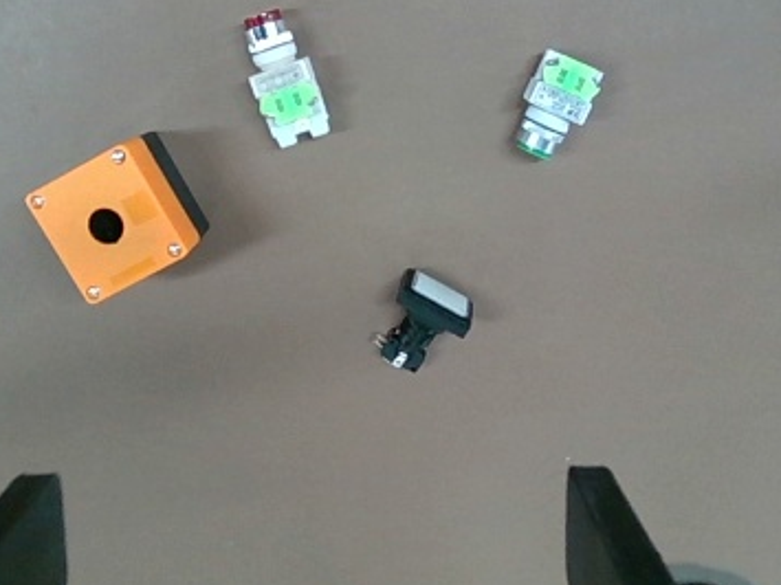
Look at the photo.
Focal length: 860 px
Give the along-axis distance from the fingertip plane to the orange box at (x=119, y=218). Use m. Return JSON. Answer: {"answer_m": 0.347}
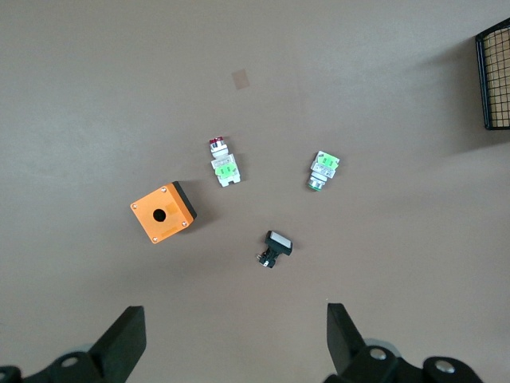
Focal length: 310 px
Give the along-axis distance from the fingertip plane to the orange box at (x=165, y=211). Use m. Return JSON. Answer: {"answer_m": 0.339}
